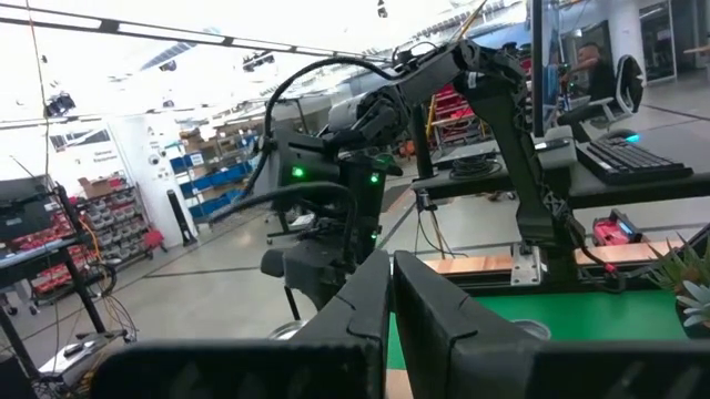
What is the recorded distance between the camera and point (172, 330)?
2.94 metres

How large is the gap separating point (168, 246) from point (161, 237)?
6.93 inches

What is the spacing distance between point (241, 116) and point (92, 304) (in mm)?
3691

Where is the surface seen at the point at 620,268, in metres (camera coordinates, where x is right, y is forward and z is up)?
(0.451, 0.611, -0.114)

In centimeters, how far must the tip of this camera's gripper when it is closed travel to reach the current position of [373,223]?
25.7

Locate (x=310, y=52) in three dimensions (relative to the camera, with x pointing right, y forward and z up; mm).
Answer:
(-676, 5030, 2109)

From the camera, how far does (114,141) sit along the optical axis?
5227mm

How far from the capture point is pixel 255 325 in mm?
2651

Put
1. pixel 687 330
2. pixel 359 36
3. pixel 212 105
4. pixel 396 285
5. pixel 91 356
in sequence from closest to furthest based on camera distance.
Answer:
pixel 396 285, pixel 687 330, pixel 91 356, pixel 359 36, pixel 212 105

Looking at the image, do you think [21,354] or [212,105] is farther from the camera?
[212,105]

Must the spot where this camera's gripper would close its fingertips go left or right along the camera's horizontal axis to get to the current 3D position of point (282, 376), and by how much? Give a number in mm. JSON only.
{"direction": "left", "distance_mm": 18}

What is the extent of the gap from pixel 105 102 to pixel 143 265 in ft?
7.69

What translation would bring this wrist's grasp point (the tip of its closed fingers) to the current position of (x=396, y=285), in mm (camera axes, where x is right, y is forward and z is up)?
(0, -19, -2)

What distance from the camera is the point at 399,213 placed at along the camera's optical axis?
13.966ft

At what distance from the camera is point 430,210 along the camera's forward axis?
1.18 metres

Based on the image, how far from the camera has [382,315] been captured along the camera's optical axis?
6.6 cm

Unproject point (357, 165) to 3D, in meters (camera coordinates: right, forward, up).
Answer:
(0.000, 0.361, 0.037)

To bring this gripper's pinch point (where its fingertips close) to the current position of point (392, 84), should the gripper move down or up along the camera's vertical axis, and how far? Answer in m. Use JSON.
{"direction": "up", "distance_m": 0.141}

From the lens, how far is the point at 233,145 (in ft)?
19.77

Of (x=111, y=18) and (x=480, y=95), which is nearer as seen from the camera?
(x=480, y=95)

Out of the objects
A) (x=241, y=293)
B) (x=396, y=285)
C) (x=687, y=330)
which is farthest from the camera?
(x=241, y=293)

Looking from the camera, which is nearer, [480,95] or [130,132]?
[480,95]

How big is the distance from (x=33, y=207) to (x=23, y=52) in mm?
2156

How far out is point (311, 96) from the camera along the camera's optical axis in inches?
206.43

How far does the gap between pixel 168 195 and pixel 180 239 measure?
0.74 meters

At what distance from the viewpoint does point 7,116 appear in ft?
12.97

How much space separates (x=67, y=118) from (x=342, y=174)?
19.047 ft
